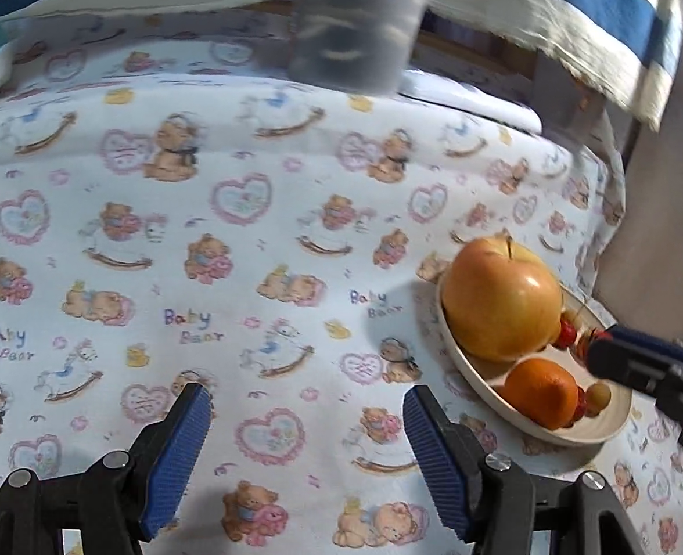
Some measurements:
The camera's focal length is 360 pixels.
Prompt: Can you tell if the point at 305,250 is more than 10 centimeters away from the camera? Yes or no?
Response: Yes

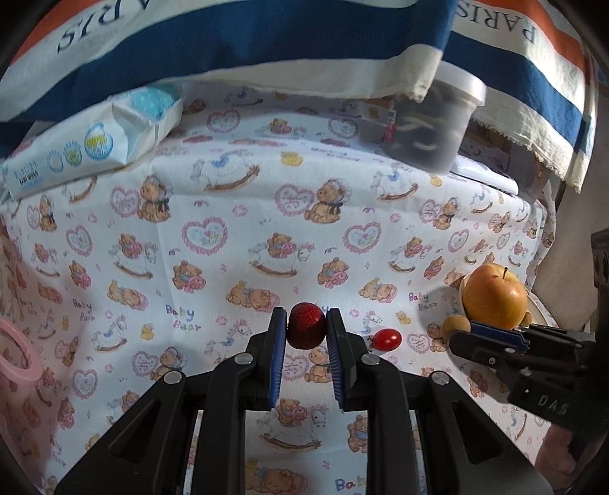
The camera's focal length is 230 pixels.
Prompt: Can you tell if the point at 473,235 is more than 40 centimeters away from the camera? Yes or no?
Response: No

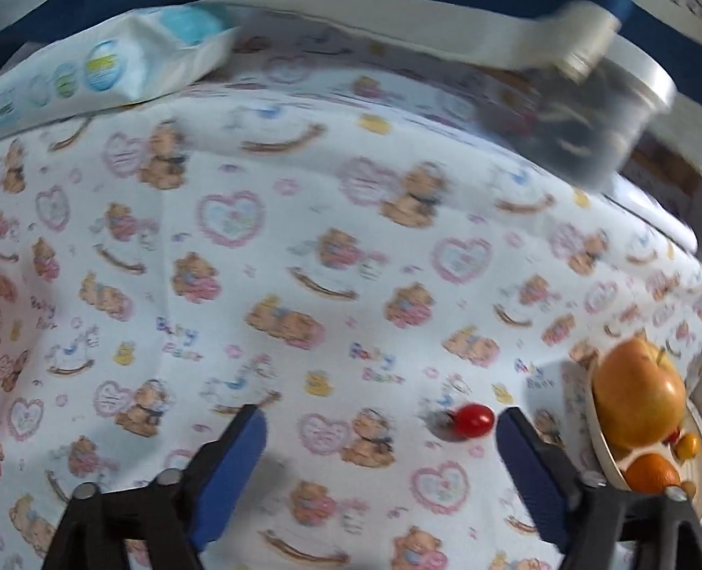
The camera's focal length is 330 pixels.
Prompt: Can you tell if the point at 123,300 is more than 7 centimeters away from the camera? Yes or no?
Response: Yes

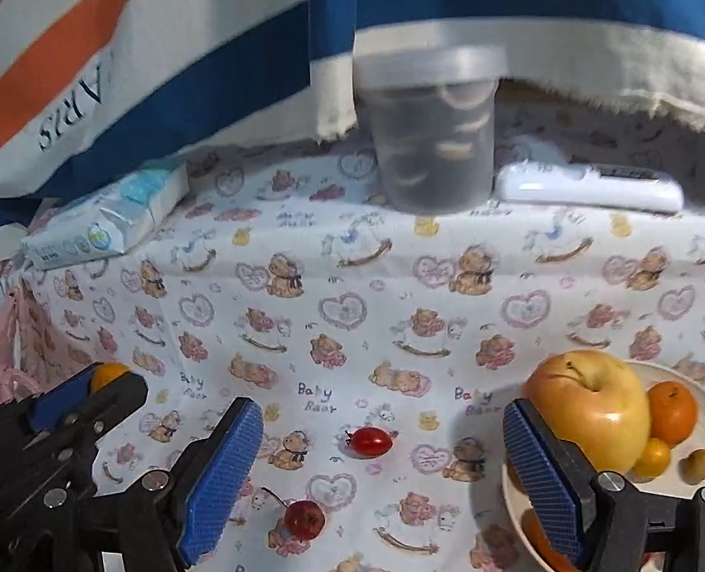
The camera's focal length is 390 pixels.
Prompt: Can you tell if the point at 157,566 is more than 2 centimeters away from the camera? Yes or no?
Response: Yes

